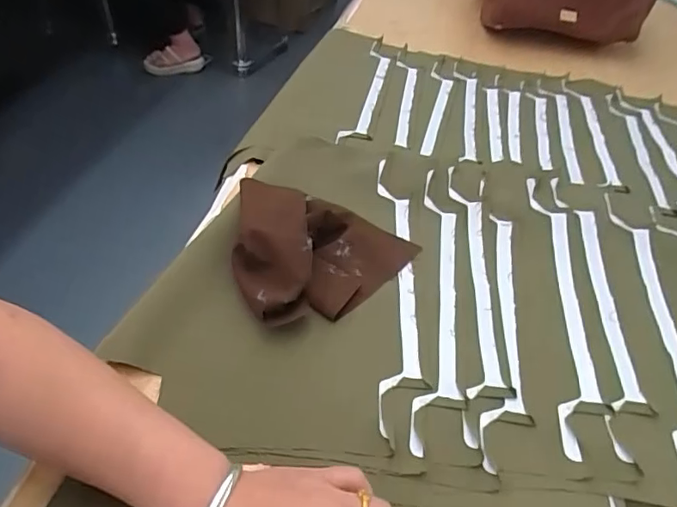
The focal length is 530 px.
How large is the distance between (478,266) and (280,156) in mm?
267

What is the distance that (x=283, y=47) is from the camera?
2.217 meters

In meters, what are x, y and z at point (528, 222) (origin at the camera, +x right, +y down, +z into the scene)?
(0.198, -0.033, 0.563)

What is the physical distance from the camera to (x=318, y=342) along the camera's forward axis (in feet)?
1.493

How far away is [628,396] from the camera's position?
0.440 m

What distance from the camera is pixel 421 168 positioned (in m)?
0.600

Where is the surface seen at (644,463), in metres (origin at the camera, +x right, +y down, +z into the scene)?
(0.226, 0.156, 0.404)

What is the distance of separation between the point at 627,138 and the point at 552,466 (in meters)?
0.480

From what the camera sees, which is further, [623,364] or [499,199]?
[499,199]

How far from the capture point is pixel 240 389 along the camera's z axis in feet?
1.379

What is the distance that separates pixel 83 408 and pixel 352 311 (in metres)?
0.244

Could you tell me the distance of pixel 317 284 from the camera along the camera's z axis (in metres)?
0.476

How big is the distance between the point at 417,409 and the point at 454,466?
49 mm

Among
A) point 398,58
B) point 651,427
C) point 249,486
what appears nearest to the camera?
point 249,486

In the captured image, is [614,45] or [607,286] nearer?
[607,286]

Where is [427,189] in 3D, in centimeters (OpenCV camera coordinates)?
(9.6, -7.0, 58.1)

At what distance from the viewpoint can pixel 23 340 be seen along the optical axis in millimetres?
311

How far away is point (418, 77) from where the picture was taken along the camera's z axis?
30.42 inches

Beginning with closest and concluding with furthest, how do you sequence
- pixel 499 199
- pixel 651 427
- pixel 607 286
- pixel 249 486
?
pixel 249 486
pixel 651 427
pixel 607 286
pixel 499 199

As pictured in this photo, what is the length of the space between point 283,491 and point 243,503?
0.024m

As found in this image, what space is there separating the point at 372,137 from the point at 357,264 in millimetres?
213

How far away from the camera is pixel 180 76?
85.29 inches

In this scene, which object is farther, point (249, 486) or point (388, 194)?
point (388, 194)
